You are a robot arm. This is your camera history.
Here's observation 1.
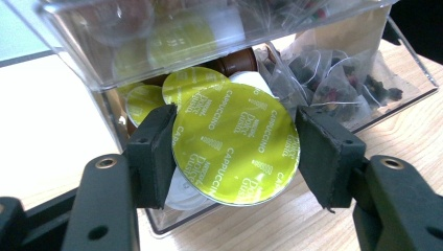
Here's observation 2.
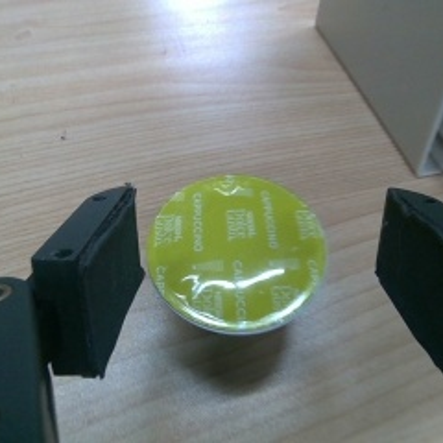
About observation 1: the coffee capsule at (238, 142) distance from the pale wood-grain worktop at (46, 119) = 31.0 cm
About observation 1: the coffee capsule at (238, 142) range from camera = 8.1 cm
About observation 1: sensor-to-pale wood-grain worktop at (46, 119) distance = 28.9 cm
